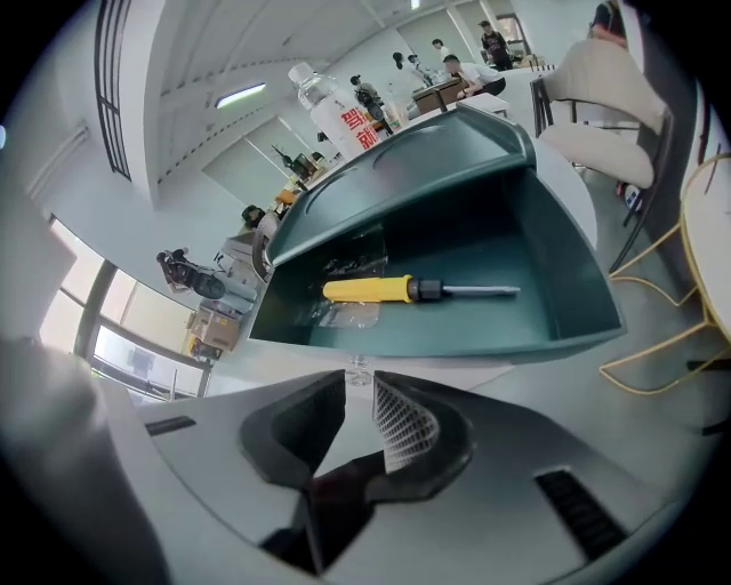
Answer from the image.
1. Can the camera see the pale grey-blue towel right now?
No
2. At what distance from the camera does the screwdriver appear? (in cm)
12.0 cm
